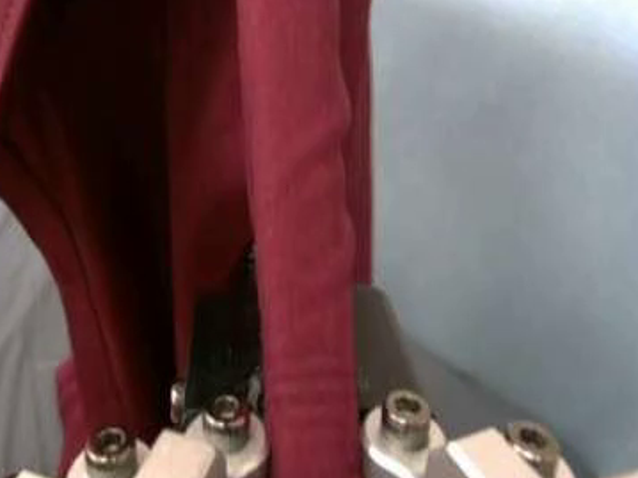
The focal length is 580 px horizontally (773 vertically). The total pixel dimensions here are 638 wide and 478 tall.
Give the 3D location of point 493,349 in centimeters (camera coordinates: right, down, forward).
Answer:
(20.2, 9.9, 72.2)

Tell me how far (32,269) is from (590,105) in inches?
25.44

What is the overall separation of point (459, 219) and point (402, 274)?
0.333 feet

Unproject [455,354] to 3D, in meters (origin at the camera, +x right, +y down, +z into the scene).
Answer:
(0.167, 0.109, 0.755)

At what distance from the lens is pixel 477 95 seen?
60.9 centimetres

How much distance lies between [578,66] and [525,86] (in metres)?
0.044

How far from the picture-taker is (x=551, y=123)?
1.923 feet

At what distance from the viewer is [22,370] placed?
64.6 cm

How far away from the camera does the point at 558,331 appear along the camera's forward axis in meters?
0.666

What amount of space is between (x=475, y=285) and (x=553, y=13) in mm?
233

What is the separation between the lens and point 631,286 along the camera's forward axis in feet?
1.976

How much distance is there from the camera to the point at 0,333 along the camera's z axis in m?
0.667

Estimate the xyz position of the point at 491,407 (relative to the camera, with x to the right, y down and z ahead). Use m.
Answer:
(0.209, 0.158, 0.752)

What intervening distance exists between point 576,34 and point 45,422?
2.027 ft

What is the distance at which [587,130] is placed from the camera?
575mm

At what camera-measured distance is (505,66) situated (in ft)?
1.932

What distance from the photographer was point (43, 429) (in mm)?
616

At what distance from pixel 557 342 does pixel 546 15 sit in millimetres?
261
